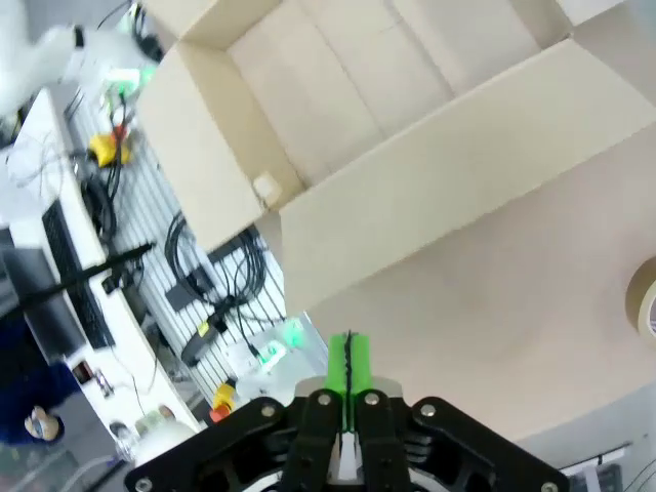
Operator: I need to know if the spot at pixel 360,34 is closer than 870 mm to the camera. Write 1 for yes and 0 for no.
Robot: 1
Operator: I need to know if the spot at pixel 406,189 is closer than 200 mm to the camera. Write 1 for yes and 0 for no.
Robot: 0
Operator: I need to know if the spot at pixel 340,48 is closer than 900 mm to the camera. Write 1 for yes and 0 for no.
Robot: 1
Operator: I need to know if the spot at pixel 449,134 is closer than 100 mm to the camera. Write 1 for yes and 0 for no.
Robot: 0
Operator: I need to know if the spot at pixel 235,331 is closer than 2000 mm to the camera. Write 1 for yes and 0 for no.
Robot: 1
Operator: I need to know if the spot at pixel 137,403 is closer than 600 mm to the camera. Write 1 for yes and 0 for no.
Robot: 0
